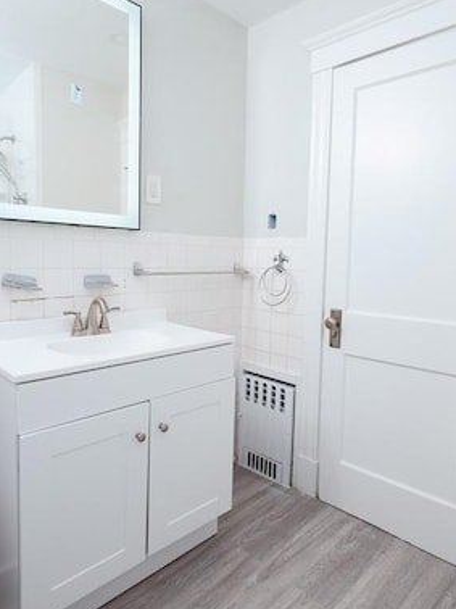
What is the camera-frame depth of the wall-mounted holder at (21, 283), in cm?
143.9
